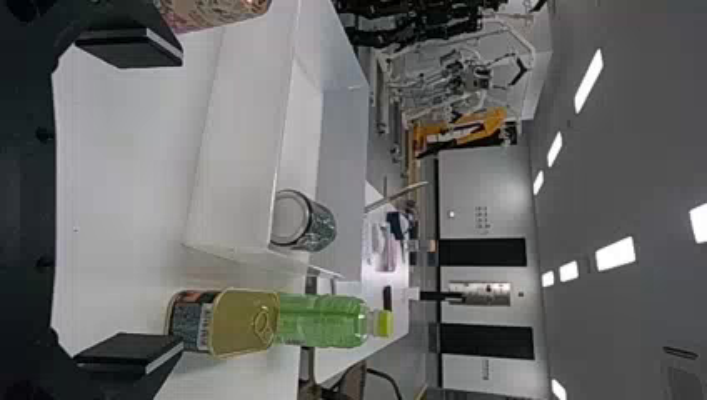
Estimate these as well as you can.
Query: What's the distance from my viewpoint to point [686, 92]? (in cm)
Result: I'd estimate 293.4 cm.
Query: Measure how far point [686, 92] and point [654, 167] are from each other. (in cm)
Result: Best guess: 71.7 cm.
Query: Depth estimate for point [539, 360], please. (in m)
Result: That's 6.606 m.
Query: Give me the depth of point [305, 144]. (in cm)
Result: Point [305, 144] sits about 57.0 cm away.
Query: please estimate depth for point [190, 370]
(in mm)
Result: I'd estimate 320 mm.
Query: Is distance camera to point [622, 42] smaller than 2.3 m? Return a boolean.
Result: false
